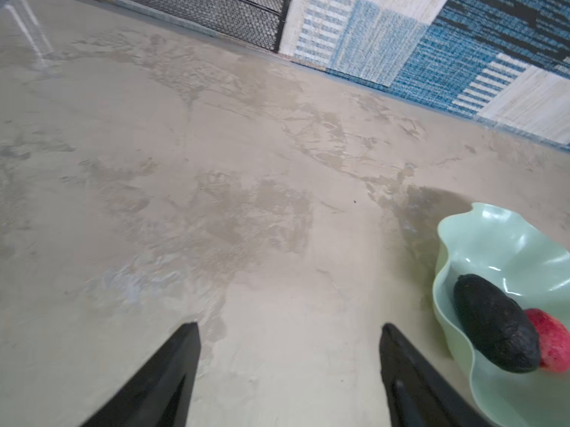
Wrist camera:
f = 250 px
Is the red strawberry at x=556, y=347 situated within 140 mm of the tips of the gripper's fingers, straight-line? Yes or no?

no

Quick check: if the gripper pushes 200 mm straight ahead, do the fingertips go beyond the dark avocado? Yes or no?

yes

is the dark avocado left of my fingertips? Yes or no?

no

